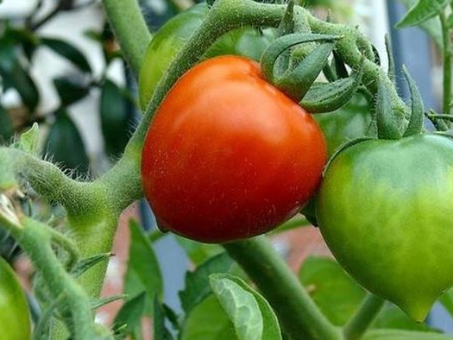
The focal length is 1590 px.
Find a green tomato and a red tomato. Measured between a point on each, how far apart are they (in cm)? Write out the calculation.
Green tomato: pixel (405, 216), depth ≈ 41.9 cm
Red tomato: pixel (229, 154), depth ≈ 42.0 cm
Gap across the image ≈ 4.9 cm
Depth gap = 42.0 - 41.9 = 0.1 cm
Total distance = √(gap across the image² + depth gap²) = √(4.9² + 0.1²) = 4.9 cm
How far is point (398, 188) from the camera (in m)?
0.421
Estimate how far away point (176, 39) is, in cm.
47.4
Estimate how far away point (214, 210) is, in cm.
42.7
